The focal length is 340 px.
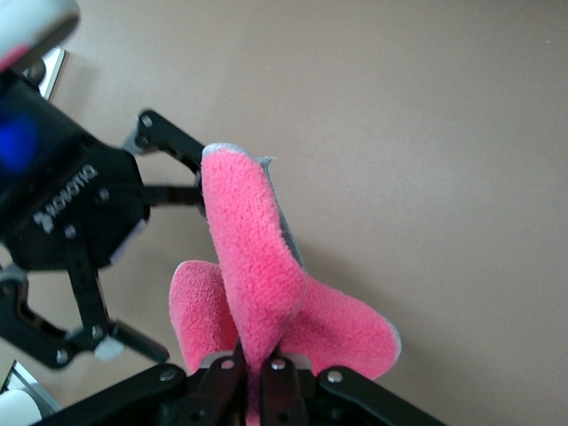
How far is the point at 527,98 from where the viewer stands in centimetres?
36.9

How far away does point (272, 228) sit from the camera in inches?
5.78

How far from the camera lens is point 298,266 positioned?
148mm

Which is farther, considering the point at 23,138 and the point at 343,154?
the point at 343,154

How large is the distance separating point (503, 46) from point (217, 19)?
40.0cm

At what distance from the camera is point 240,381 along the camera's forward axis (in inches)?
4.40

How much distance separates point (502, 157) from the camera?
372mm

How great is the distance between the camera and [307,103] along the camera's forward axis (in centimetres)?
46.3

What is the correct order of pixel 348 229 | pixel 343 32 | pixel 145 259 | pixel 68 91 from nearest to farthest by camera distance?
pixel 348 229
pixel 343 32
pixel 145 259
pixel 68 91

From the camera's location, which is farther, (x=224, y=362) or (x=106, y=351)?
(x=106, y=351)

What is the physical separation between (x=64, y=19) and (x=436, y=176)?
0.37m

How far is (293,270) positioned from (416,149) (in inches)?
12.51

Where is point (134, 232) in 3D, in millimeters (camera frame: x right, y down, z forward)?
(-98, 11, 222)

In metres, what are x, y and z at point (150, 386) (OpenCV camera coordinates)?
(-0.042, 0.053, 0.104)

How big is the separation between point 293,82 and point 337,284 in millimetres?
278

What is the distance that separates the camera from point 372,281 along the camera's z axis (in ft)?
1.34

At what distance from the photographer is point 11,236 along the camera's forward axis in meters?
0.20

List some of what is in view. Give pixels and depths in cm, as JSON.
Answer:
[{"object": "towel", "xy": [257, 276], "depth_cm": 14.4}]
